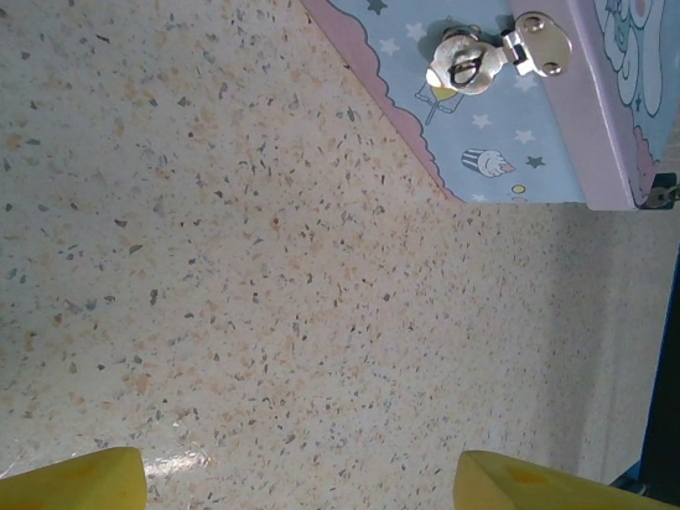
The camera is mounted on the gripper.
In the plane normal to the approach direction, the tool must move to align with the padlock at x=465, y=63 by 4.7 cm to the right and 7.0 cm up.
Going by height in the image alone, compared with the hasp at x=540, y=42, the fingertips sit lower.
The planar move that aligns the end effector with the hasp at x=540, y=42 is 6.3 cm to the right and 7.5 cm up.
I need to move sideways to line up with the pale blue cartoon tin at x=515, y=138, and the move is 7.4 cm to the right.
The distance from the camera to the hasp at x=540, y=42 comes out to 12.5 cm.
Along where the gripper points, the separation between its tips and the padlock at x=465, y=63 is 8.8 cm.
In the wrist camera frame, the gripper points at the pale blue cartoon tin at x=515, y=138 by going up.
